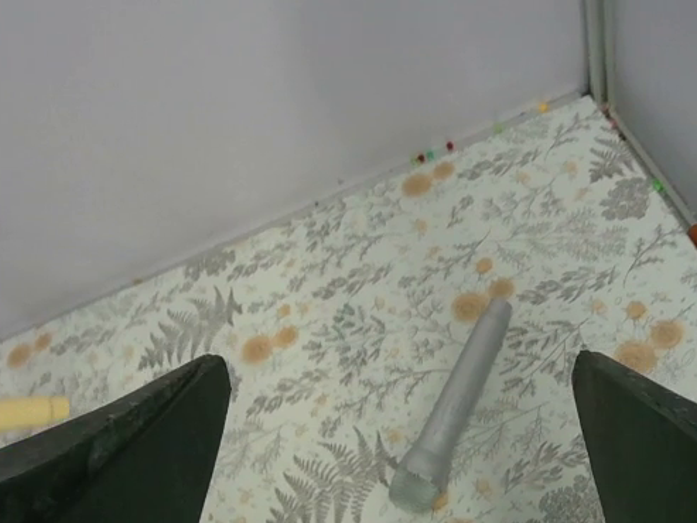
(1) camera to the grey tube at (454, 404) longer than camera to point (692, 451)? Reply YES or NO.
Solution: YES.
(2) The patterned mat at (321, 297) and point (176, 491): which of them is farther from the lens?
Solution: The patterned mat at (321, 297).
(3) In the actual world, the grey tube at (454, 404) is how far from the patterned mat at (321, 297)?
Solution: 24.1 centimeters.
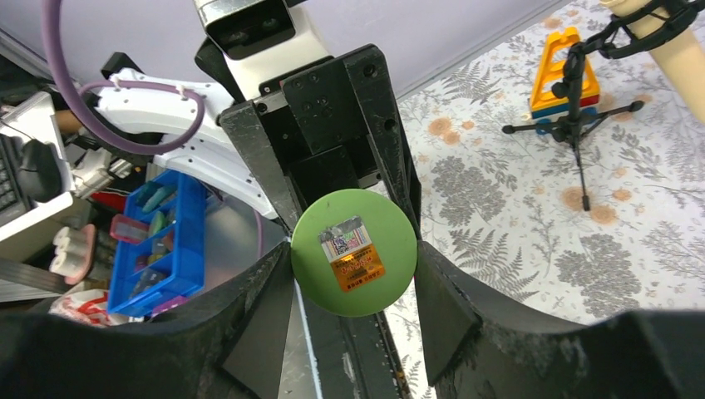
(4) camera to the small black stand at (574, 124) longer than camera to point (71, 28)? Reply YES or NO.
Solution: NO.
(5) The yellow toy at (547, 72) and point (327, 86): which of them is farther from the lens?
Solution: The yellow toy at (547, 72).
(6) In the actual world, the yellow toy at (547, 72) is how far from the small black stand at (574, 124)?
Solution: 8.3 centimeters.
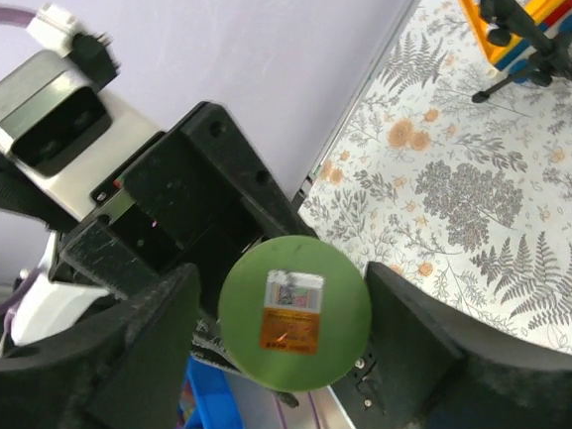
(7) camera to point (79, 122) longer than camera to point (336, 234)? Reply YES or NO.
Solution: NO.
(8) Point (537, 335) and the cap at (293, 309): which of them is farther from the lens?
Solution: Point (537, 335).
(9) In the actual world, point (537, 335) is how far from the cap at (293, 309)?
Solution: 42.0 centimeters.
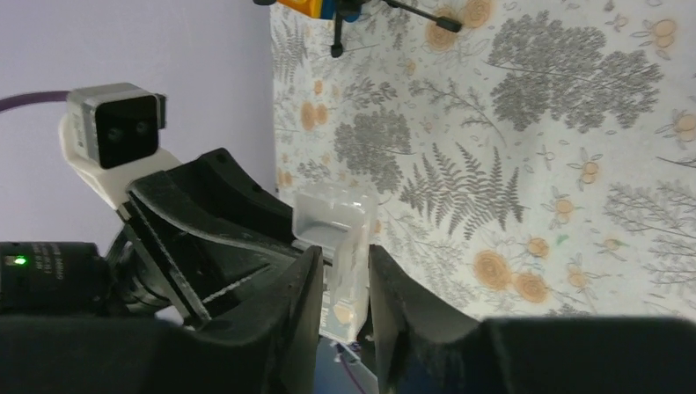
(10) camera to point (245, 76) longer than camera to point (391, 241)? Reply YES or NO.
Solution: YES.
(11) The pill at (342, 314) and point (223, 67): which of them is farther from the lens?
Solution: Point (223, 67).
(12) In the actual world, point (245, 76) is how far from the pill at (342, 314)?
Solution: 64.0 centimeters.
